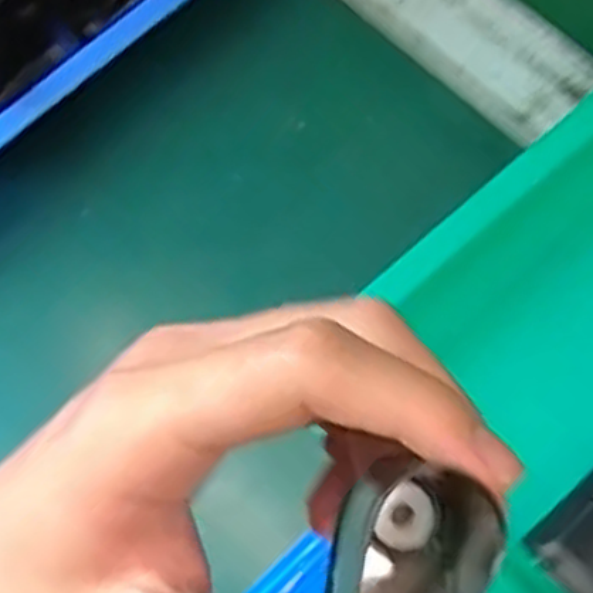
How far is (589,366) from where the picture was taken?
0.36 metres

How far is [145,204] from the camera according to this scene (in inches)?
18.39

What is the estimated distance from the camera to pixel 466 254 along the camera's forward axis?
0.37 m

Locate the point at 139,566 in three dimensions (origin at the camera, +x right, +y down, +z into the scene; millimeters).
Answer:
(-31, 54, 203)

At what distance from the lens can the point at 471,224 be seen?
371 millimetres

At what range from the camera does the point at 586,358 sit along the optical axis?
36.3 centimetres

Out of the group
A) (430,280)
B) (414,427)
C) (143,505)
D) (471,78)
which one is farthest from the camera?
(471,78)

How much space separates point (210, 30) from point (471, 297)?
220 millimetres

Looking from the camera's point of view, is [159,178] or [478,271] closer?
[478,271]

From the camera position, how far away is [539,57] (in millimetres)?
472

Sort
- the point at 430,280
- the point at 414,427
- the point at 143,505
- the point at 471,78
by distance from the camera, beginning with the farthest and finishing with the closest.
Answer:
the point at 471,78 → the point at 430,280 → the point at 143,505 → the point at 414,427

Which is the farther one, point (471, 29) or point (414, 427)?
point (471, 29)

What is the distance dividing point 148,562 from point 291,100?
1.025 ft

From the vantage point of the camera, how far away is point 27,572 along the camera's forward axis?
0.667ft

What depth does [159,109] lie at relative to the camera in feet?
1.60

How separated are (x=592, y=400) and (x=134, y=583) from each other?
0.21 metres

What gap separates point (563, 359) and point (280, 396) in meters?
0.21

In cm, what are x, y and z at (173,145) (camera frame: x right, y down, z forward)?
(-5.6, -6.9, 47.7)

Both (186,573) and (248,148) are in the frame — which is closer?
(186,573)

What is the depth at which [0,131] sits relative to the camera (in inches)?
18.37

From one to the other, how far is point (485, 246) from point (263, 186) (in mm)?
127

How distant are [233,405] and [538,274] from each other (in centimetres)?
21.5

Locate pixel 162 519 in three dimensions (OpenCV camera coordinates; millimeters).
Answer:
(-27, 45, 204)
